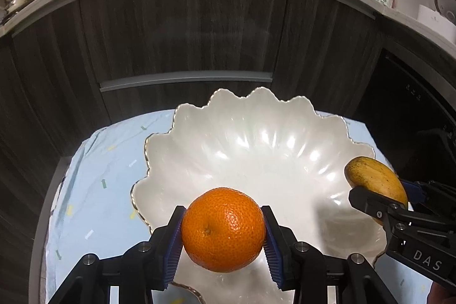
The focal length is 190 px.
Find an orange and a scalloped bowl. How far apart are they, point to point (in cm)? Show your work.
Orange: pixel (222, 225), depth ≈ 8.8 cm
Scalloped bowl: pixel (264, 147), depth ≈ 26.9 cm
Gap across the image ≈ 7.7 cm
Depth gap = 26.9 - 8.8 = 18.1 cm
Total distance = √(gap across the image² + depth gap²) = √(7.7² + 18.1²) = 19.7 cm
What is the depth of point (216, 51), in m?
0.498
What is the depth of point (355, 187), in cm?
13.4
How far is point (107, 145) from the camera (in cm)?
26.2
